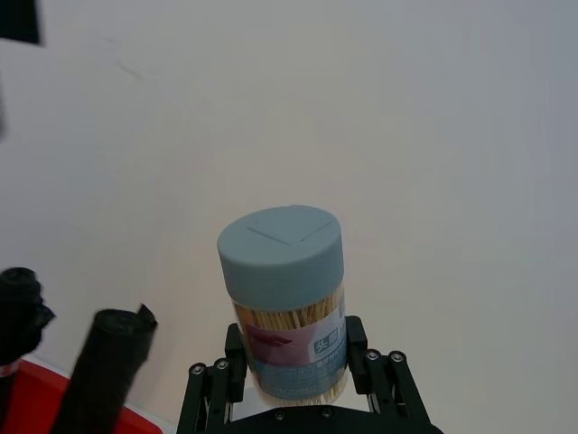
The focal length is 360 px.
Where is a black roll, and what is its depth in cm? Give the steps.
Pixel: (117, 345)
Edges: (77, 361), (131, 383)
Span in pixels = sqrt((131 - 77)^2 + (383 - 361)^2) = 58 px
Physical span ≈ 4.2 cm
Depth = focal length * physical span / span in pixels = 360 * 4.2 / 58 = 26.1 cm
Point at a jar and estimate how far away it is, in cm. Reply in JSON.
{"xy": [282, 253], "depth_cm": 11.3}
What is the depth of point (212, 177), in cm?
37.9
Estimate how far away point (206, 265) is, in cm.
38.7
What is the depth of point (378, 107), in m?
0.354
